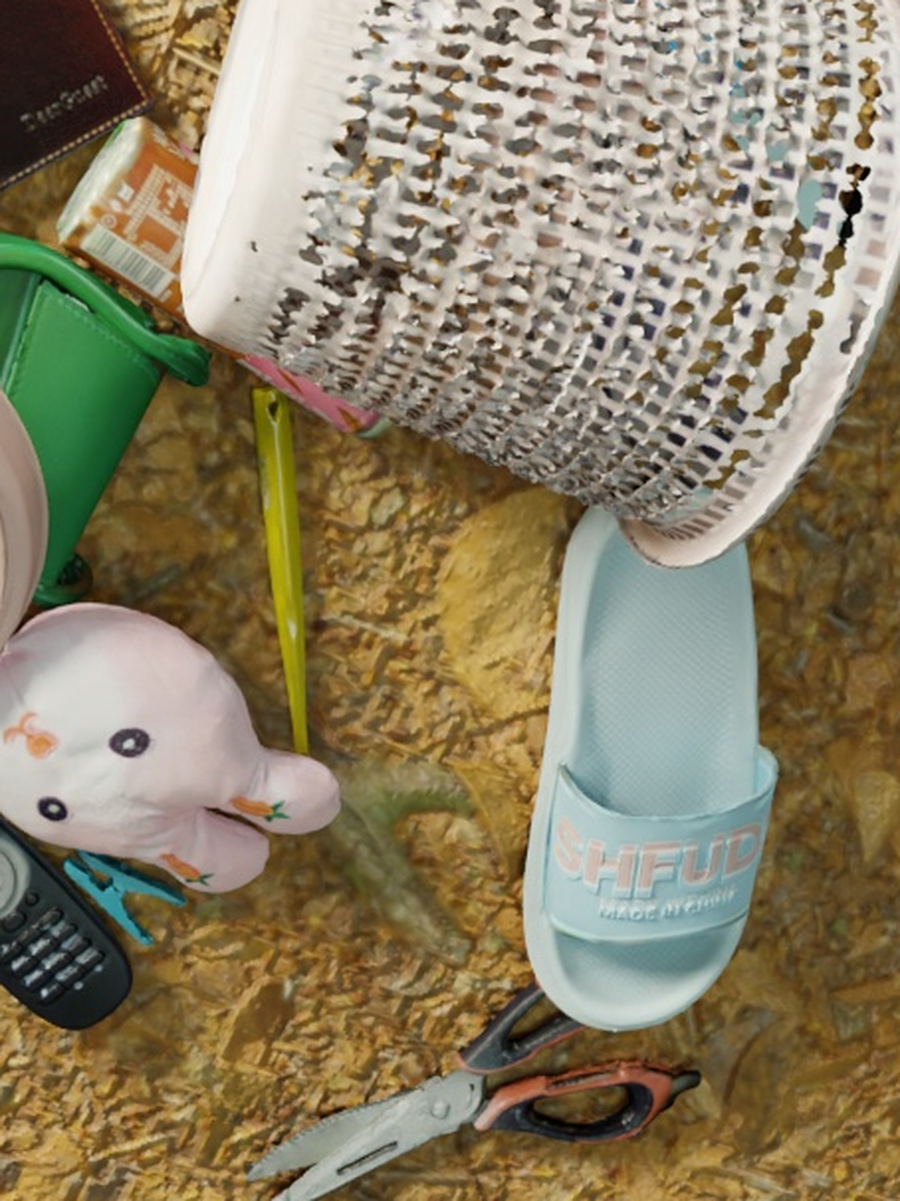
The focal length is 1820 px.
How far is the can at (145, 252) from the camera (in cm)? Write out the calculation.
Edges: (62, 210), (388, 425)
Physical span ≈ 15.1 cm
Span in pixels = √((388 − 62)² + (425 − 210)²) = 391 px
Distance from the camera = focal length × physical span / span in pixels = 1820 × 15.1 / 391 = 70.3 cm
